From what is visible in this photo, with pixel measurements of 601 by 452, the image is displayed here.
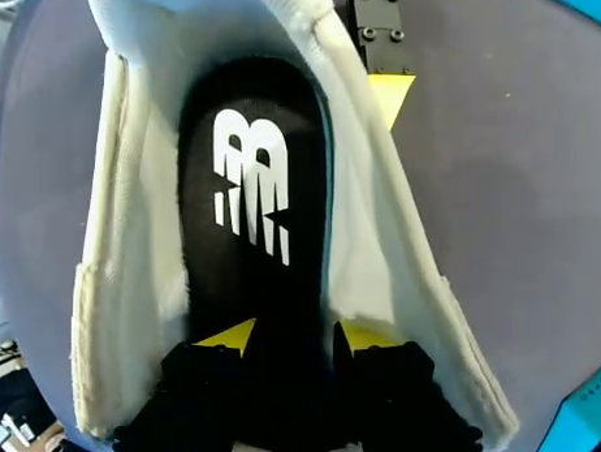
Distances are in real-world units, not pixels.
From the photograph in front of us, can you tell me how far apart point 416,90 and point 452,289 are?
11.4cm

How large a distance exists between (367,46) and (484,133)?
92mm

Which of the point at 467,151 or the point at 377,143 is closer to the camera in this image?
the point at 377,143

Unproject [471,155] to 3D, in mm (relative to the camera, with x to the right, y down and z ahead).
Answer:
(96, -39, 129)

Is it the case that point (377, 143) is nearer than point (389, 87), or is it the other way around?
point (377, 143)

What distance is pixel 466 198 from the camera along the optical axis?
0.432ft

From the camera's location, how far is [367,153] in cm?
6.7

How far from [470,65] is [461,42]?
0.057ft

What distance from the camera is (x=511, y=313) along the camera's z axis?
0.136m

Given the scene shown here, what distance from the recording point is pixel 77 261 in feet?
0.511

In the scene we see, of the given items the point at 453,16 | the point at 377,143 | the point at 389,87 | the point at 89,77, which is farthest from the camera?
the point at 89,77

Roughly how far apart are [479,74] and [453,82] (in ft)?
0.076

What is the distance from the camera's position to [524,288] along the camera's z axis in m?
0.133

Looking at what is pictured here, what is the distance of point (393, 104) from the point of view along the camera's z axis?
9.6 cm

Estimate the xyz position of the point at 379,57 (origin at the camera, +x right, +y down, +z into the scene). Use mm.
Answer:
(30, -64, 87)

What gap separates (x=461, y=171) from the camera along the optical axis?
13.0 cm

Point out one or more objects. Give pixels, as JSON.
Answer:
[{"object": "black insole", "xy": [253, 193]}]

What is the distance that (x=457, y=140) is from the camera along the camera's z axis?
0.129 meters
